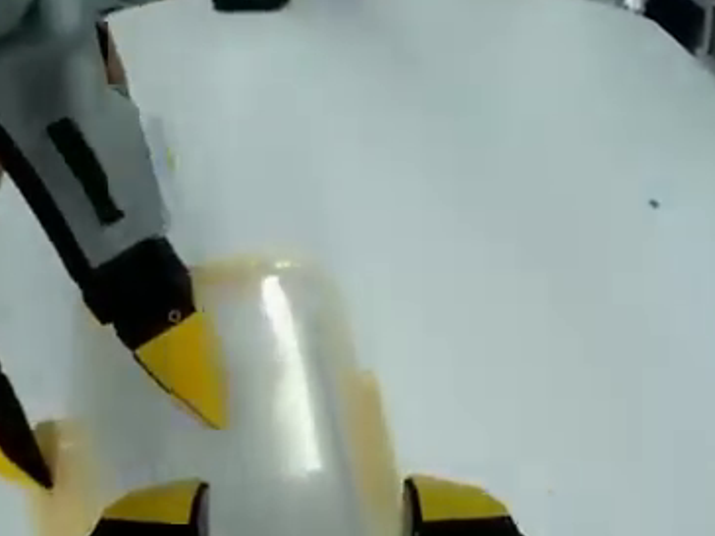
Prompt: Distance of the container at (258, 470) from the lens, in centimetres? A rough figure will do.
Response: Maybe 19 cm.

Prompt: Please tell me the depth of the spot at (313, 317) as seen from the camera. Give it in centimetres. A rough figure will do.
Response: Depth: 24 cm.

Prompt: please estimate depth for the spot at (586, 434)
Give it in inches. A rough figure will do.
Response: It's 8 in away.

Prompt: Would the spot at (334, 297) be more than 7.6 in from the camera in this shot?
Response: Yep.

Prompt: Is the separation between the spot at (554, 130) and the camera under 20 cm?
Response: Nope.

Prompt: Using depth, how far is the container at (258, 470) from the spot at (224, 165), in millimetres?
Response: 213 mm

